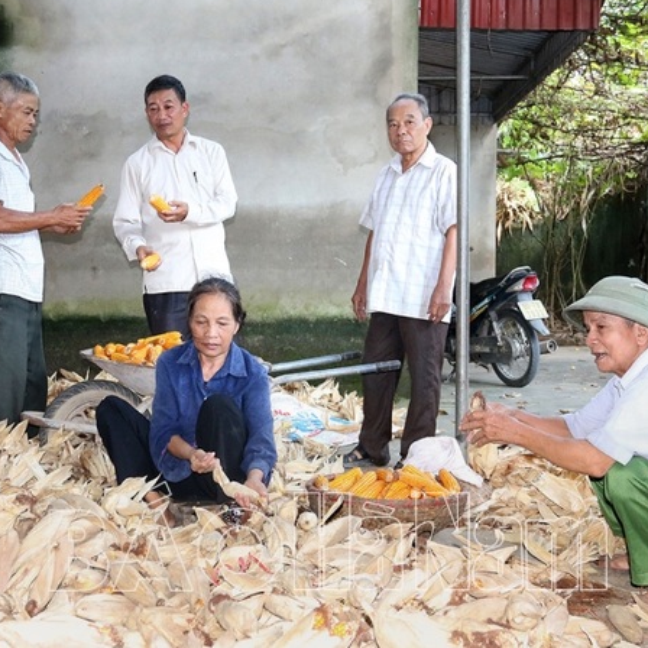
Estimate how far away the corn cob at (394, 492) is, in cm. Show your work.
Opposite edges: (382, 493), (410, 492)
Physical size: about 9.8 cm
Size in pixels = sqrt((410 - 382)^2 + (493 - 492)^2) = 28 px
Focal length: about 970 px
Depth = focal length * physical size / size in pixels = 970 * 9.8 / 28 = 339.5 cm
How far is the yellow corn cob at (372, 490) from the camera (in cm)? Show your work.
Opposite edges: (353, 495), (386, 482)
Physical size: about 12.4 cm
Size in pixels = sqrt((386 - 353)^2 + (495 - 482)^2) = 35 px
Depth = focal length * physical size / size in pixels = 970 * 12.4 / 35 = 343.7 cm
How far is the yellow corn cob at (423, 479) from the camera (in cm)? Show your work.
Opposite edges: (398, 470), (448, 494)
Physical size: about 19.4 cm
Size in pixels = sqrt((448 - 398)^2 + (494 - 470)^2) = 55 px
Depth = focal length * physical size / size in pixels = 970 * 19.4 / 55 = 342.1 cm
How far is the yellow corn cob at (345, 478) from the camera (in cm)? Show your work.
Opposite edges: (331, 490), (359, 467)
Physical size: about 12.9 cm
Size in pixels = sqrt((359 - 331)^2 + (490 - 467)^2) = 36 px
Depth = focal length * physical size / size in pixels = 970 * 12.9 / 36 = 347.6 cm
